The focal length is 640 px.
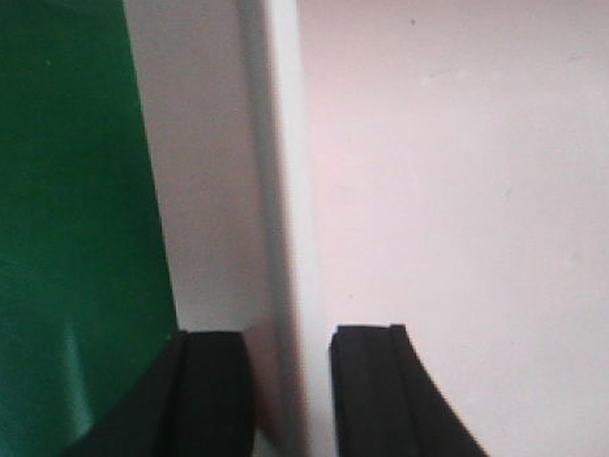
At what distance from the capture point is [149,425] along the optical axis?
8.3cm

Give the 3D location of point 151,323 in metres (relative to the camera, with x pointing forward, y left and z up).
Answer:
(0.305, 0.072, -0.045)

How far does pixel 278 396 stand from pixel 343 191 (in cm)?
11.5

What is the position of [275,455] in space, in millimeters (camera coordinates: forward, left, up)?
(106, 5, -37)

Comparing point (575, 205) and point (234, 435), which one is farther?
point (575, 205)

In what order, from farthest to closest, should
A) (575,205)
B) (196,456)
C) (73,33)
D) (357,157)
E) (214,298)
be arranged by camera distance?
1. (73,33)
2. (575,205)
3. (357,157)
4. (214,298)
5. (196,456)

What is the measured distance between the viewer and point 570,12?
0.27 m

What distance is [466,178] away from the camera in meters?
0.23

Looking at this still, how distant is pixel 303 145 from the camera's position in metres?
0.10

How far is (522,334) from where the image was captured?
23.8 cm

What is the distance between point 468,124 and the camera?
0.24 meters

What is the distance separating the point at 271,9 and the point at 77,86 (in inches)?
11.42

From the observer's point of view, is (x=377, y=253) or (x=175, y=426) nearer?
(x=175, y=426)

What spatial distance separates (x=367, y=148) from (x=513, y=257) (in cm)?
7.2

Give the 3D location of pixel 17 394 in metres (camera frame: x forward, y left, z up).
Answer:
(0.278, 0.123, -0.071)

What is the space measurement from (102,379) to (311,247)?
0.723 ft

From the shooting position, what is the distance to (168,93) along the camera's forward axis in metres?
0.16

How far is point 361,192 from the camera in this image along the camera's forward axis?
0.690 feet

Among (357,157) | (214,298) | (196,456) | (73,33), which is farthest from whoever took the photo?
(73,33)

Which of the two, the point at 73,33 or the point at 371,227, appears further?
the point at 73,33

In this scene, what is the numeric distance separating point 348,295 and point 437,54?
3.70 inches

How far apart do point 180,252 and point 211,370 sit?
88 millimetres

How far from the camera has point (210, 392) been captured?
9.3 centimetres
